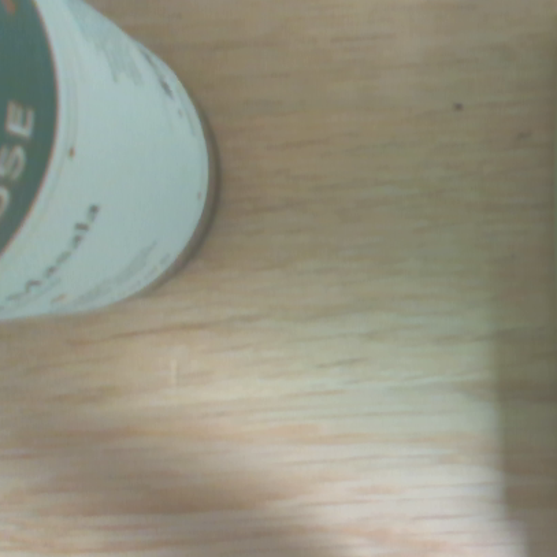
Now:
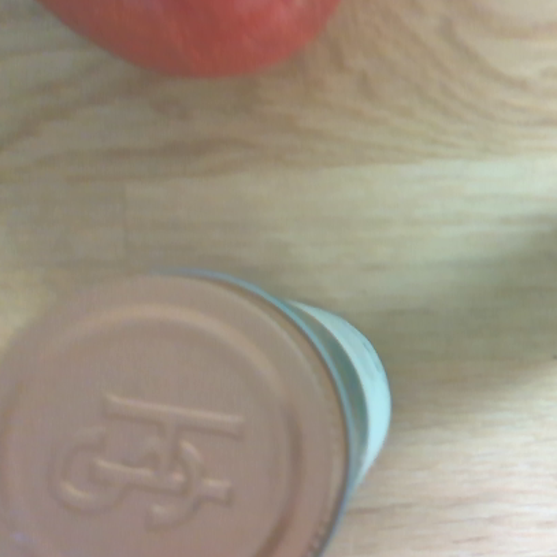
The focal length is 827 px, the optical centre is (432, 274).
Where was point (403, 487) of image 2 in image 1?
[245, 294]
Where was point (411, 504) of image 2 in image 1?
[257, 316]
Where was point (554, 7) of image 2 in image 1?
out of view
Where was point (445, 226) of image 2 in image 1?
out of view
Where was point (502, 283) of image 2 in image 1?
[380, 0]
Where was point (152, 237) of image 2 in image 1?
out of view
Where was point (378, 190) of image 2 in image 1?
out of view
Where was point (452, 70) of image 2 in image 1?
out of view
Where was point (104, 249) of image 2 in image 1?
out of view
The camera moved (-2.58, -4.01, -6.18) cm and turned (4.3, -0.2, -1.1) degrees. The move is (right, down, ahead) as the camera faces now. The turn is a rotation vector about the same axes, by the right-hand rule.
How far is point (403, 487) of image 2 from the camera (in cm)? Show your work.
Same point in image 1: (245, 294)
Lens distortion: small
With the camera's turn undone = (245, 294) rotated by (-4.3, 0.2, 1.1) degrees = (246, 353)
Disparity in x = 246 - 403 = -157 px
Pixels from centre = 246 - 432 = -186 px
Depth = (focal length * move right - pixels from centre * move ahead) / disparity = (827 * (-2.58) - (-186) * (-6.18)) / (-157) = (-2133.66 - 1149.48) / (-157) = -3283.14 / (-157) = 20.9 cm
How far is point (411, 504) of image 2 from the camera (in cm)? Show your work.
Same point in image 1: (257, 316)
Lens distortion: small
With the camera's turn undone = (257, 316) rotated by (-4.3, 0.2, 1.1) degrees = (258, 375)
Disparity in x = 258 - 411 = -153 px
Pixels from centre = 258 - 432 = -174 px
Depth = (focal length * move right - pixels from centre * move ahead) / disparity = (827 * (-2.58) - (-174) * (-6.18)) / (-153) = (-2133.66 - 1075.32) / (-153) = -3208.98 / (-153) = 21.0 cm
